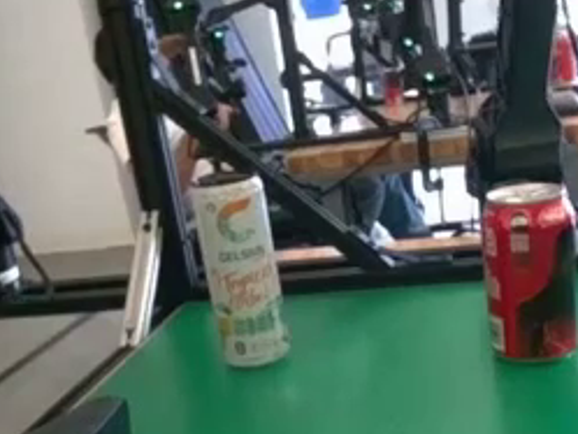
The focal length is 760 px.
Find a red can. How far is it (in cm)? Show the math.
Location: (528, 210)
Edges: (527, 183), (534, 360)
Span in the image = √((534 − 527)² + (360 − 183)²) = 177 px
Real span ≈ 13.0 cm
Distance from the camera = focal length × real span ÷ span in the image = 760 × 13.0 ÷ 177 = 55.8 cm
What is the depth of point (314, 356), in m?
0.65
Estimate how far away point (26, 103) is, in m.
4.14
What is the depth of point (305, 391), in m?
0.58
